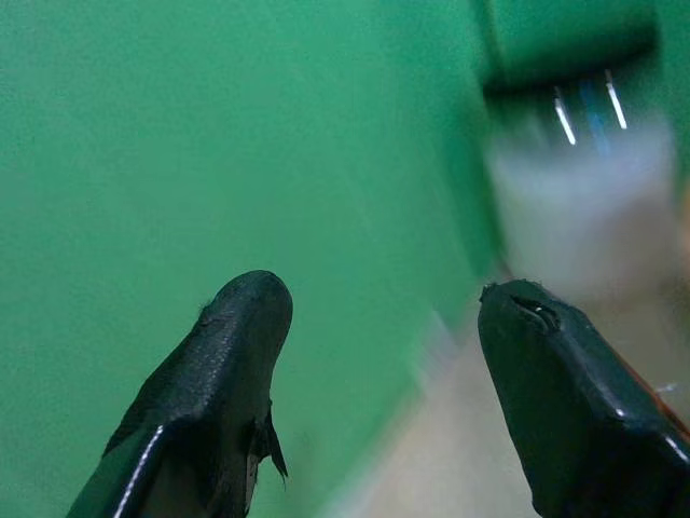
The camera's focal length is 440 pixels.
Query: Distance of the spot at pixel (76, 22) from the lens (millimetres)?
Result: 149 millimetres.
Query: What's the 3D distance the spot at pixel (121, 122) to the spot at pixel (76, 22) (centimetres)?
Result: 3.4 centimetres.
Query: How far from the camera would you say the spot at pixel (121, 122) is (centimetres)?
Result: 16.0 centimetres.
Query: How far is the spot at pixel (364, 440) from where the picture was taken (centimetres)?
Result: 25.0 centimetres.
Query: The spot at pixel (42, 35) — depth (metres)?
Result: 0.142 metres.
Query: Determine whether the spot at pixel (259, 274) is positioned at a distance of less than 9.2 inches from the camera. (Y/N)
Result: Y.
